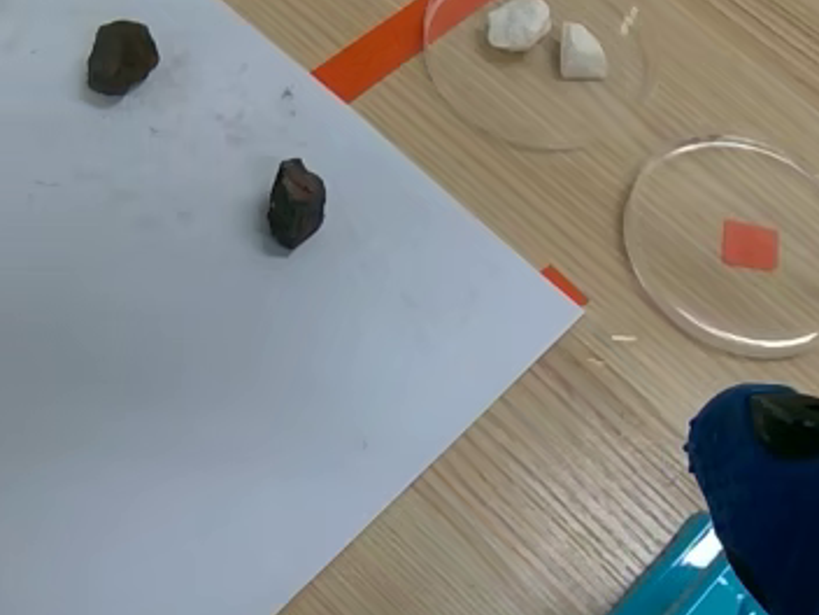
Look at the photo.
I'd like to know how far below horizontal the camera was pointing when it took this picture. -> 61 deg
